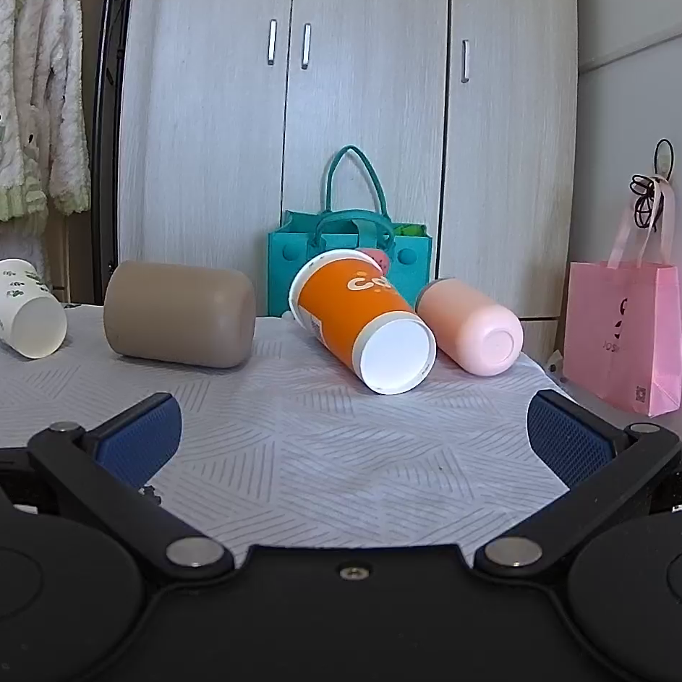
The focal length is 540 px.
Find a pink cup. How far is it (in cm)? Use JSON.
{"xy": [480, 333], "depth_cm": 40.2}
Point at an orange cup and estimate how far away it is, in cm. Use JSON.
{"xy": [343, 301], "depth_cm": 40.6}
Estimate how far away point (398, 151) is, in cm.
113.6
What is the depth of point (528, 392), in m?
0.390
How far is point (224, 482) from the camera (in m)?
0.248
